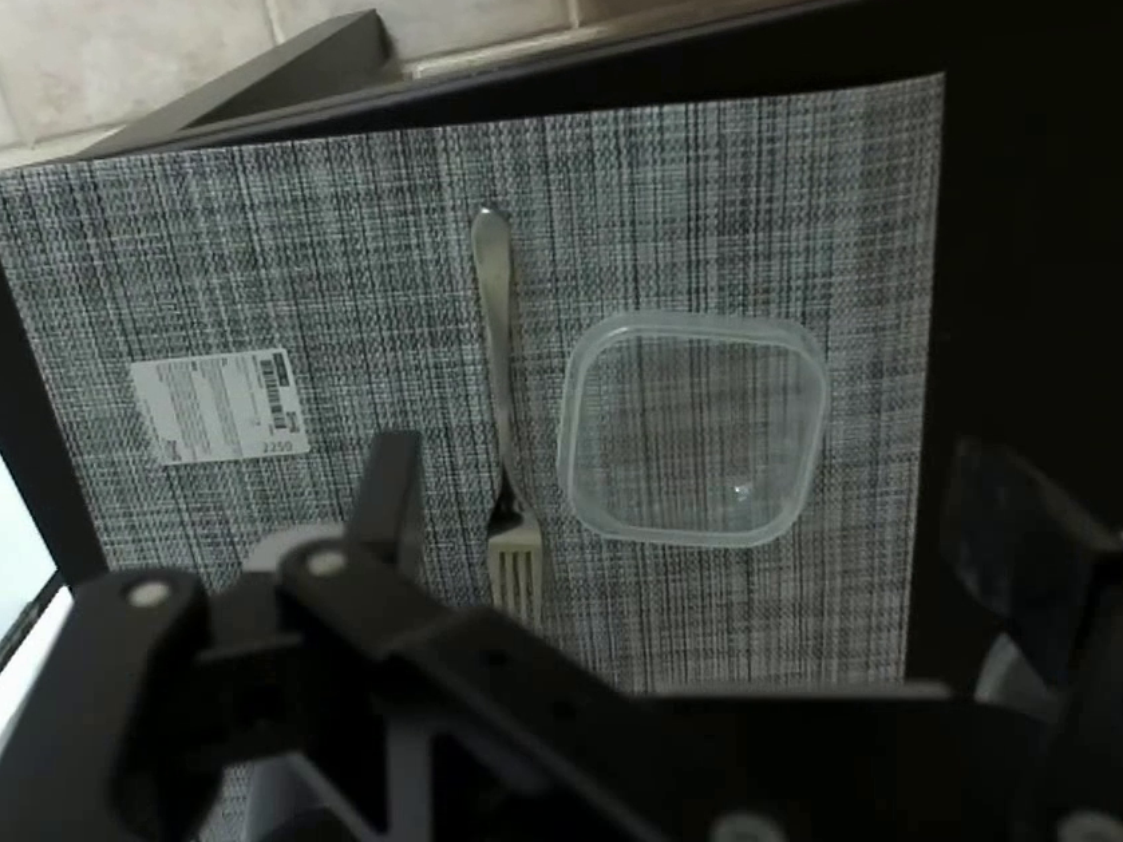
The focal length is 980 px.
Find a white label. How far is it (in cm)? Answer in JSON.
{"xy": [218, 402], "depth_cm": 37.4}
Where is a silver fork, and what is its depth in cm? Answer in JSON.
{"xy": [517, 536], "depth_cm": 39.1}
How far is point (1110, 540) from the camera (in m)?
0.126
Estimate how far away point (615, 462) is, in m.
0.377
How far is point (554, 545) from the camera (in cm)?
39.5
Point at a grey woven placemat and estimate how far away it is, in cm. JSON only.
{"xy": [742, 208], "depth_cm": 33.2}
